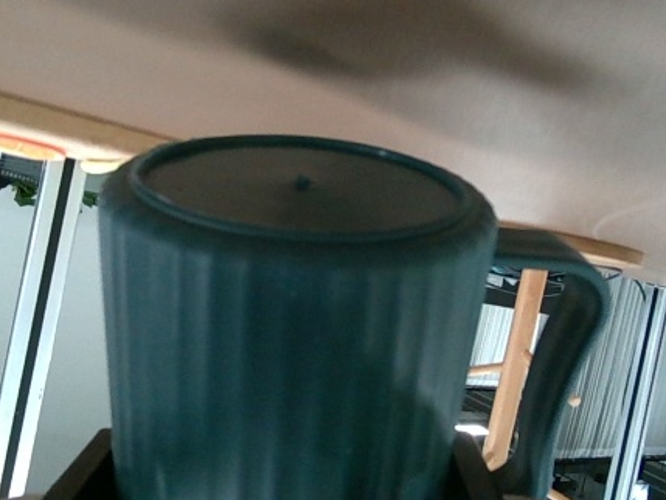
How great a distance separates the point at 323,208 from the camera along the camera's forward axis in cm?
9.9

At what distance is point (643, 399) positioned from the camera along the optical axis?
124.2cm

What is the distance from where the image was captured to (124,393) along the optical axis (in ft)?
0.36

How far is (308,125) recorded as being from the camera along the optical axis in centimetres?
22.9

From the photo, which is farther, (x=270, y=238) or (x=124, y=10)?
(x=124, y=10)

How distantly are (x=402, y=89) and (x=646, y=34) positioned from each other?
0.228 ft

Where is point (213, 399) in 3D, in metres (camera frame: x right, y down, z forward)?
(-0.019, 0.024, 0.097)

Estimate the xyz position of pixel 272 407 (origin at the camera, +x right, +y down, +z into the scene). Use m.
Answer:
(-0.010, 0.025, 0.096)

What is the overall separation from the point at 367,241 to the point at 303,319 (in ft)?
0.05

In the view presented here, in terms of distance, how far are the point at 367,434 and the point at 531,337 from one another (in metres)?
0.57

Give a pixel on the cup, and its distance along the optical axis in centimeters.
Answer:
[294,361], 9.3 centimeters

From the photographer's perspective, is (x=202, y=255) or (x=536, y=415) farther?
(x=536, y=415)

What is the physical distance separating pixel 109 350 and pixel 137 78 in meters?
0.12

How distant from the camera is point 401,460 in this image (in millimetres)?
108

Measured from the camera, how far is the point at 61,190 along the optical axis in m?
0.60

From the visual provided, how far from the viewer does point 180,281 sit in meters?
0.09

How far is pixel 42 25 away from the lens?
0.508 ft

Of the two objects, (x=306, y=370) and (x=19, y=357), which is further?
(x=19, y=357)
